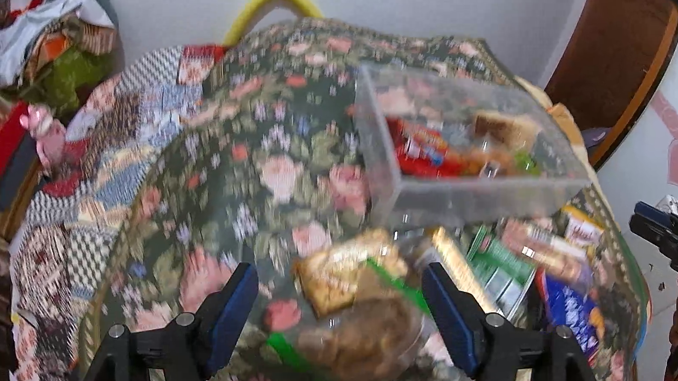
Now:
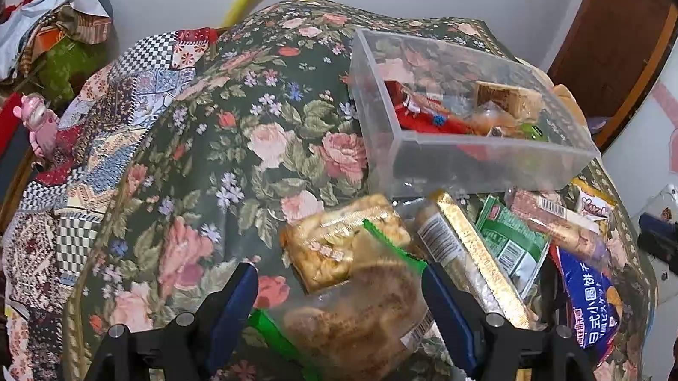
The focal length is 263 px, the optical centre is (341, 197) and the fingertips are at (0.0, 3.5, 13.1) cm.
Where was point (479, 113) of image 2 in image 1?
[476, 147]
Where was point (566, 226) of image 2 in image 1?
[553, 253]
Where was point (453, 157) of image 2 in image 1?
[450, 190]
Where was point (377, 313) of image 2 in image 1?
[377, 335]
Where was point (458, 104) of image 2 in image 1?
[457, 133]
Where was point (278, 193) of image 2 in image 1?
[289, 224]
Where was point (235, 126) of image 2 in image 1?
[247, 159]
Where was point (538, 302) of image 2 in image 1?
[524, 323]
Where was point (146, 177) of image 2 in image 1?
[160, 201]
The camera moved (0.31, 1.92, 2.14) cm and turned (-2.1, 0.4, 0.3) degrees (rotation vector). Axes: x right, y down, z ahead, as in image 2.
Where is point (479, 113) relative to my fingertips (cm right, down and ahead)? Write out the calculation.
Match in image 1: (476, 147)
Lens distortion: too large to triangulate
Depth ≈ 21.6 cm
Right of the camera ≈ 13.1 cm
Down from the camera ≈ -7.9 cm
From the fingertips = (right, down, depth) - fingertips = (13.1, -7.9, 21.6) - (0.0, 3.5, 13.1) = (13.1, -11.4, 8.5) cm
If I closed now, would that point be between the fingertips? no
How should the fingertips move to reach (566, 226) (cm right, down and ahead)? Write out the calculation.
Match in image 1: (553, 253)
Lens distortion: too large to triangulate
Depth ≈ 15.7 cm
Right of the camera ≈ 18.5 cm
Down from the camera ≈ 2.5 cm
From the fingertips = (right, down, depth) - fingertips = (18.5, 2.5, 15.7) - (0.0, 3.5, 13.1) = (18.5, -1.0, 2.6) cm
If I closed now, would that point be between the fingertips? no
